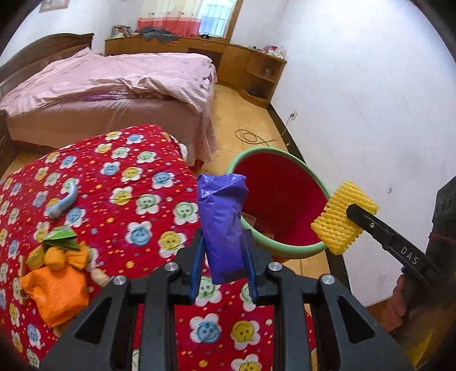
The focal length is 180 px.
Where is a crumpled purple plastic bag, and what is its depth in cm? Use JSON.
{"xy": [222, 220], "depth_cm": 10.9}
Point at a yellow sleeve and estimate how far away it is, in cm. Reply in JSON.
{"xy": [343, 217], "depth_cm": 16.6}
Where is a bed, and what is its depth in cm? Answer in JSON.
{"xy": [114, 91], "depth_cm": 68.1}
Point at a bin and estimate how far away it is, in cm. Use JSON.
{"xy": [285, 248], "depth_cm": 23.5}
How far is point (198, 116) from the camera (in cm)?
78.9
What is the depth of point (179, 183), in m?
0.28
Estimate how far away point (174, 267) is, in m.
0.08
